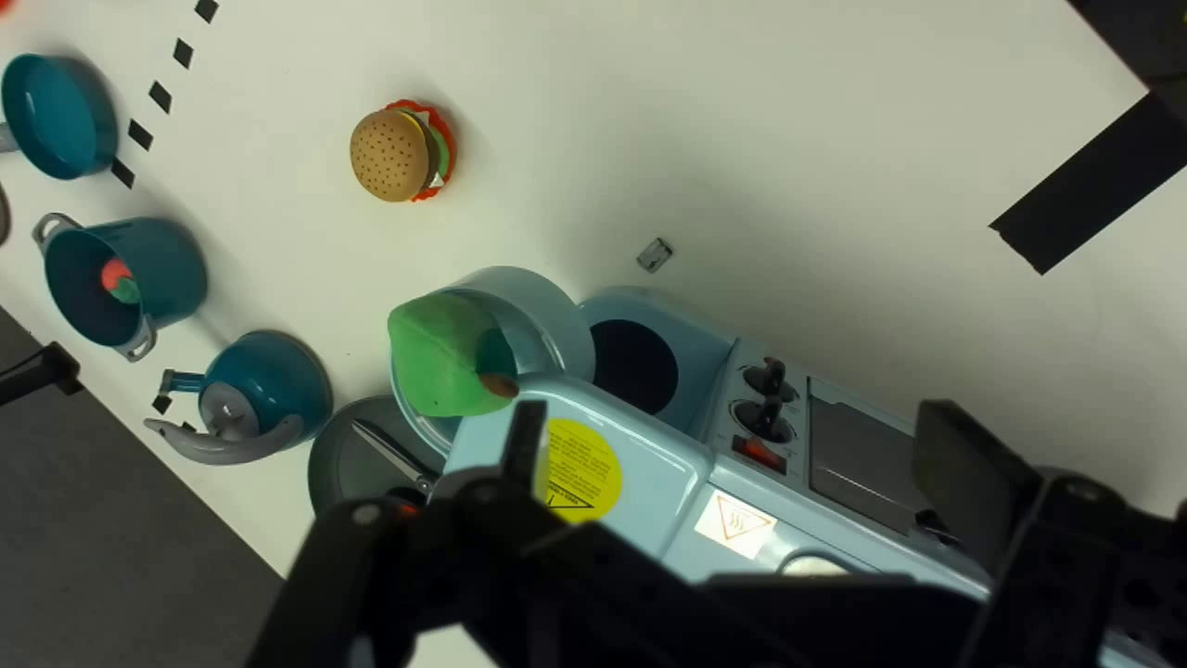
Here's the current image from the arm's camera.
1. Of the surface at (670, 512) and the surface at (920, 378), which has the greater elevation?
The surface at (670, 512).
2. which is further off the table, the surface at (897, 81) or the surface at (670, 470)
The surface at (670, 470).
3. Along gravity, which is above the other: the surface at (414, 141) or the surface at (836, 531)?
The surface at (836, 531).
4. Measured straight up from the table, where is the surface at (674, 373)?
Approximately 44 millimetres.
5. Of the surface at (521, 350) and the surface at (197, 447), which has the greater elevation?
The surface at (521, 350).
